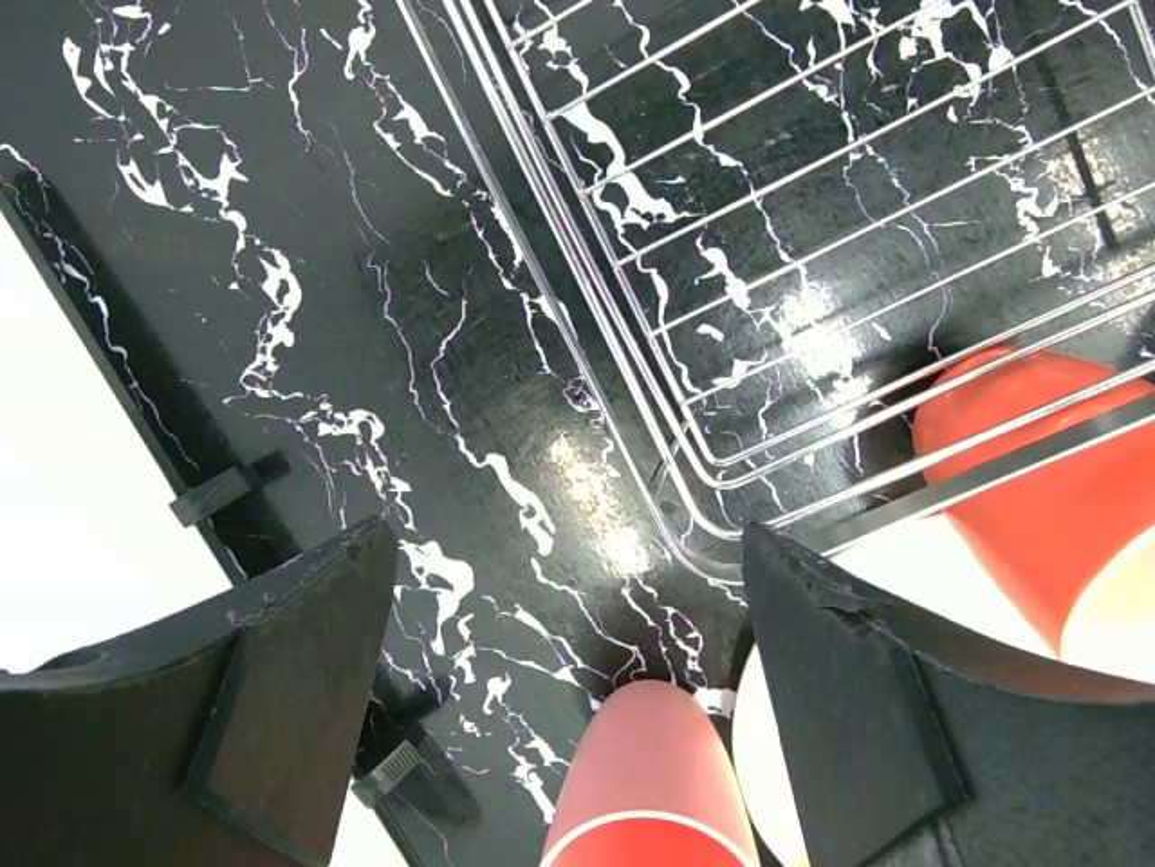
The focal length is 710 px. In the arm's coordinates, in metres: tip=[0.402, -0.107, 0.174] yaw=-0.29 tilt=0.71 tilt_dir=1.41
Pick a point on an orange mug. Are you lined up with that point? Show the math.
Orange mug: pixel (1060, 533)
Spot straight below the gripper: (614, 424)
Offset right in the picture ≈ 0.128 m
Offset up in the picture ≈ -0.011 m
Picture right, in the arm's axes = (cos(yaw), sin(yaw)) = (cos(-0.29), sin(-0.29)) = (0.958, -0.286)
Picture up, in the arm's axes = (-sin(yaw), cos(yaw)) = (0.286, 0.958)
Move = offset right × picture right + offset up × picture up = 0.128 × (0.958, -0.286) + (-0.011) × (0.286, 0.958) = (0.119, -0.047) m
Target = tip + move = (0.402, -0.107) + (0.119, -0.047) = (0.521, -0.154) m
Length of the move = √(0.119² + (-0.047)²) = 0.128 m
Lined up (within 0.02 m)? 0.128 ≥ 0.02, so no
